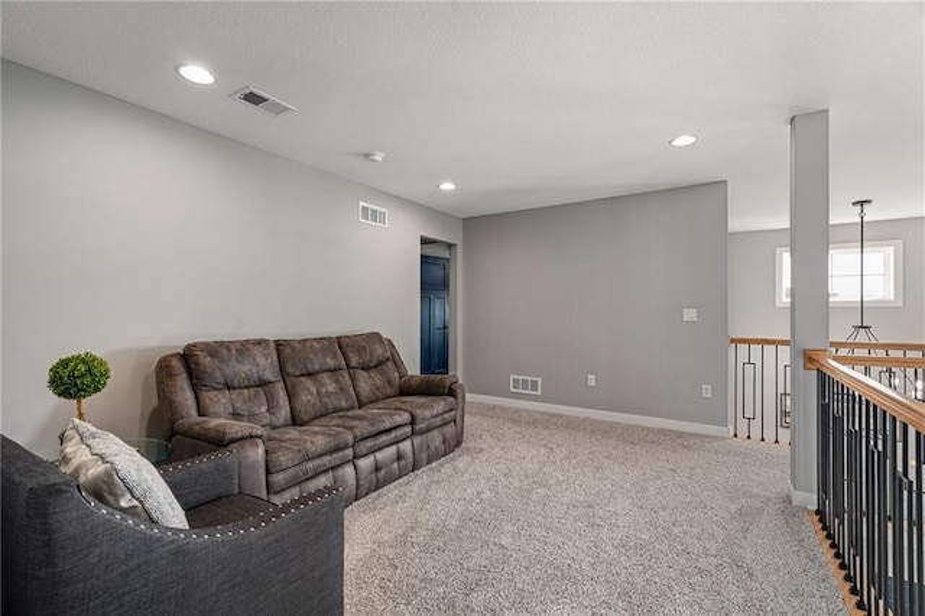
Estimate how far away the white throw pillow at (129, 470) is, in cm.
119.0
